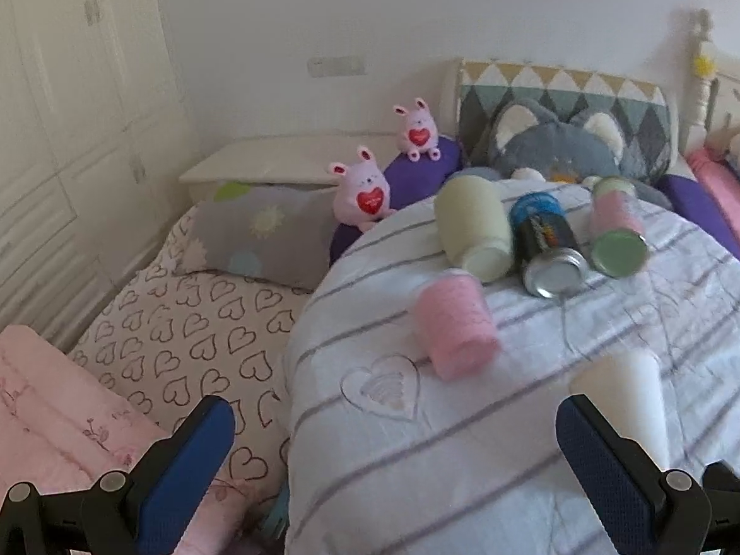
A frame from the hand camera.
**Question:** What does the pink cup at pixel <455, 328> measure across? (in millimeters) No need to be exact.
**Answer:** 60 mm

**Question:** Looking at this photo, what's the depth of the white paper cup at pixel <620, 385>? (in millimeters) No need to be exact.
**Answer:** 218 mm

